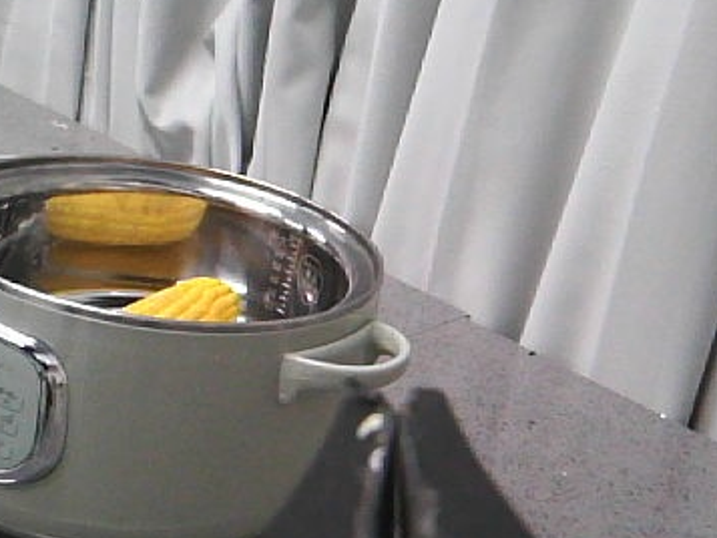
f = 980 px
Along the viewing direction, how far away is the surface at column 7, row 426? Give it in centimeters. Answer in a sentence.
The depth is 43.2 cm.
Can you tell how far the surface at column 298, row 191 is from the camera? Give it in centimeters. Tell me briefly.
Close to 98.9 cm.
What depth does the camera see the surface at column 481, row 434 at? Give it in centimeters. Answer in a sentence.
I'd estimate 67.0 cm.
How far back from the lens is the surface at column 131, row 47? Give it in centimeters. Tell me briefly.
Roughly 108.9 cm from the viewpoint.
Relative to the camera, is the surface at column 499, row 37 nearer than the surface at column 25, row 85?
Yep.
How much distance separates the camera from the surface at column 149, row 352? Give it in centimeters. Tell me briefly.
About 42.7 cm.
